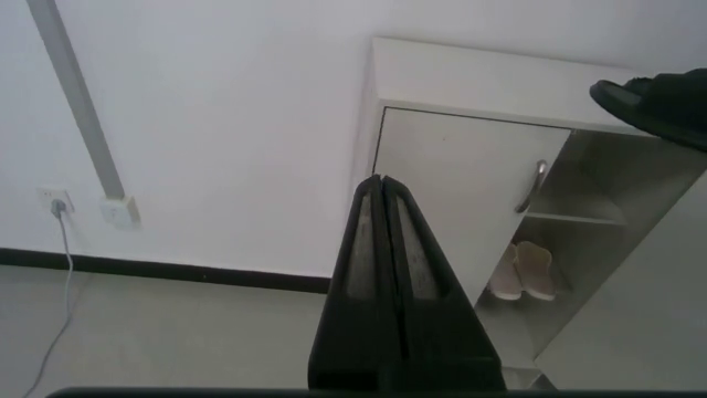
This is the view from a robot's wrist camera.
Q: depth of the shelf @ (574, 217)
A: About 24.7in.
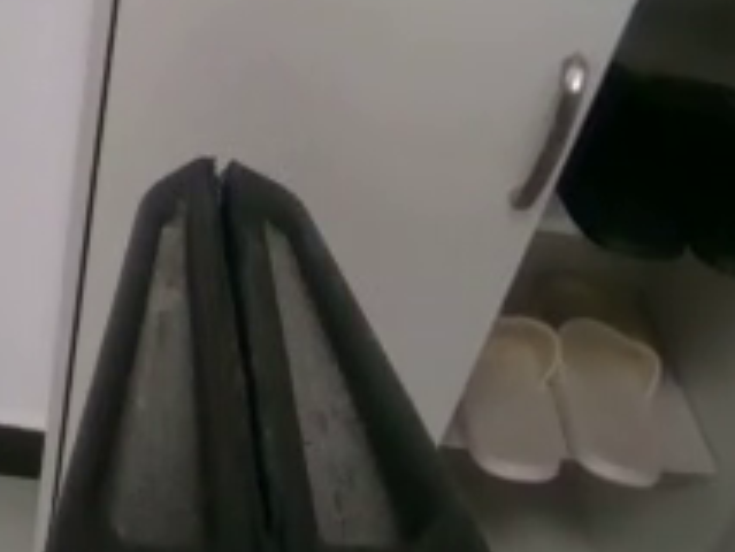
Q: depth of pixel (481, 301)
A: About 25.7in.
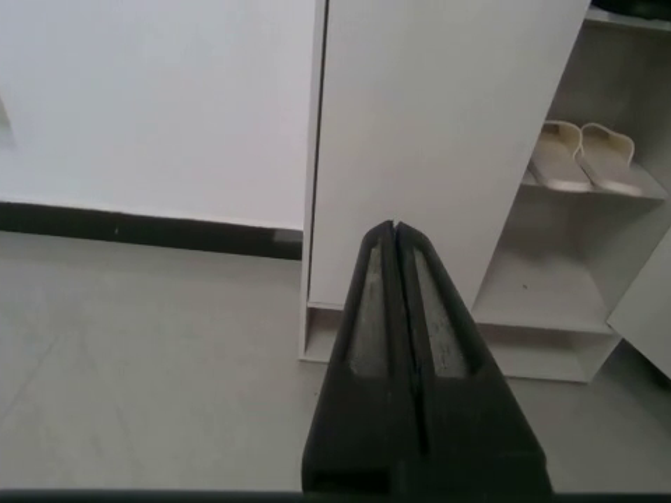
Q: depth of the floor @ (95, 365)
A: About 28.4in.
